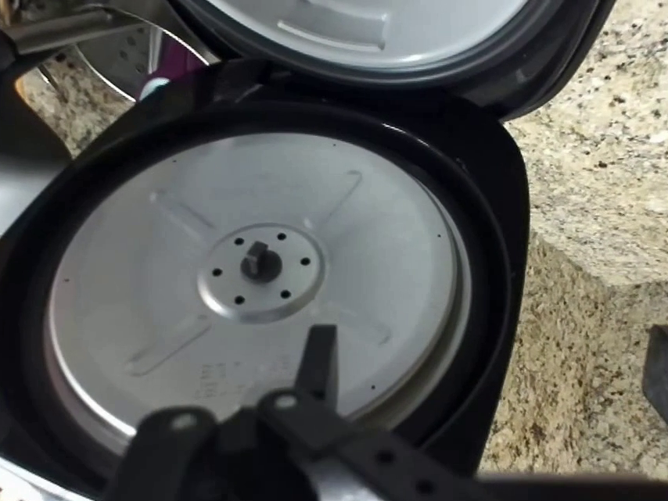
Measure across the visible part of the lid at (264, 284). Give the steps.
True size ≈ 17.7 cm
Edges: (48, 304), (467, 267)
Size in the image = √((467 - 48)² + (304 - 267)²) = 421 px
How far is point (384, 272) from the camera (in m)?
0.25
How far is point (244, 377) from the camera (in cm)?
22.4
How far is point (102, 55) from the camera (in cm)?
44.0
